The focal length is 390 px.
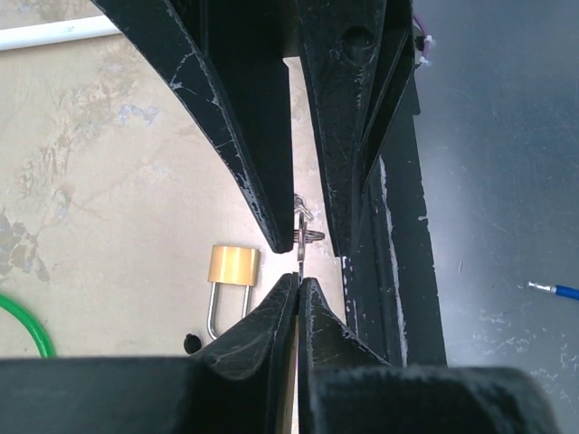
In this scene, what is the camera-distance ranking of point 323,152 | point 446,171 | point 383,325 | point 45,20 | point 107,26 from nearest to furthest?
point 323,152, point 383,325, point 446,171, point 107,26, point 45,20

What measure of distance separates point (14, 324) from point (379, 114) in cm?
53.2

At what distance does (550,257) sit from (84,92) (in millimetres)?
662

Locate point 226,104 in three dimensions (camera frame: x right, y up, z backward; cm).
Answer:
(-1.7, 3.1, -11.0)

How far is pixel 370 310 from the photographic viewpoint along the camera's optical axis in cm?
45.5

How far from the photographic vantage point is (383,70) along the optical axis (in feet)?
0.40

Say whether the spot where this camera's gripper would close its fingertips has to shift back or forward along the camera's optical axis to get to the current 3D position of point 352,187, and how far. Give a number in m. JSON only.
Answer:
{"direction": "back", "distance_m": 0.027}

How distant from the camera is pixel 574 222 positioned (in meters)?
0.46

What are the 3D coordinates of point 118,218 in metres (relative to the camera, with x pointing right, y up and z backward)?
(-0.218, -0.002, -0.517)

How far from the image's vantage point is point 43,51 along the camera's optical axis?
1.965 feet

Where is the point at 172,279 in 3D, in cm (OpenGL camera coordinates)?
(-14.3, -7.7, -48.9)

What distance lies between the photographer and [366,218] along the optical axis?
0.49 metres

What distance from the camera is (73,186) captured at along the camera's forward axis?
21.06 inches

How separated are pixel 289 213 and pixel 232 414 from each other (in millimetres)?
105

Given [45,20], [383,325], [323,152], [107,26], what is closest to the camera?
[323,152]

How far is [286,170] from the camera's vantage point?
14.8cm

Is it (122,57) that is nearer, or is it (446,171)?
(446,171)

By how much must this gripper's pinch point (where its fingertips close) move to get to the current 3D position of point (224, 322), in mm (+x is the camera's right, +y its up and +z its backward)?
(-80, -100, -321)

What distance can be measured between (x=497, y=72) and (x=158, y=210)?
0.50 m

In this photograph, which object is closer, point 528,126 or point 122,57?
point 528,126

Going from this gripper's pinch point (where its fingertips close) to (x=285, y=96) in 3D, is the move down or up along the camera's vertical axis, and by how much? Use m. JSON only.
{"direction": "up", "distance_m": 0.071}

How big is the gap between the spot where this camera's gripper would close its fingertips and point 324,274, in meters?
0.33

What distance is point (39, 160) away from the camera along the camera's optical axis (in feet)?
1.80

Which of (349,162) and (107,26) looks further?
(107,26)

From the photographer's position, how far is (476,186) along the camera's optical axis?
0.48m

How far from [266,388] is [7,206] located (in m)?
0.59
